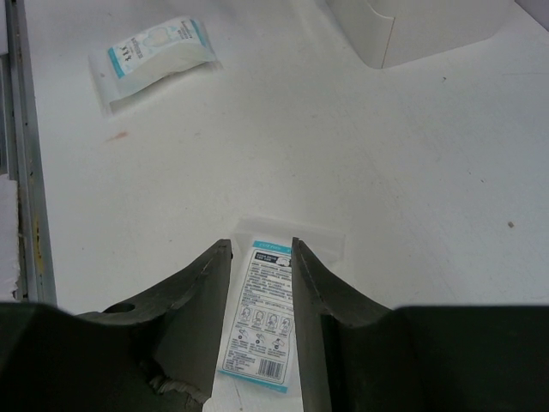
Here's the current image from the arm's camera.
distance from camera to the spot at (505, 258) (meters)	0.34
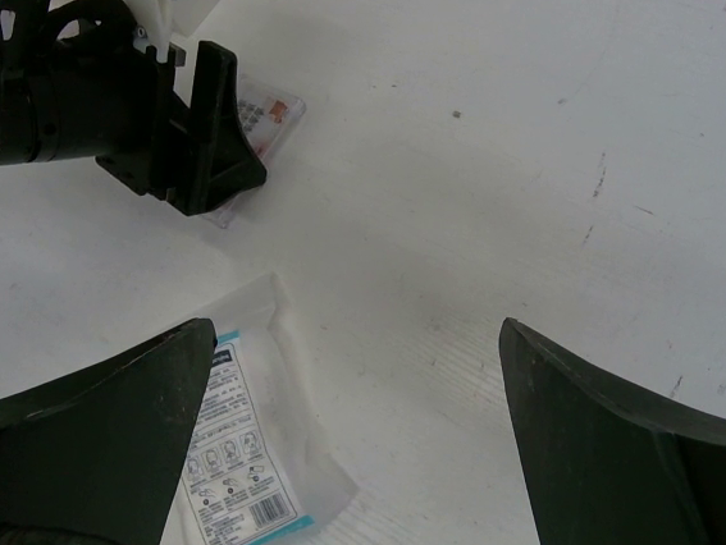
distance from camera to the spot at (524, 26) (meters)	0.37
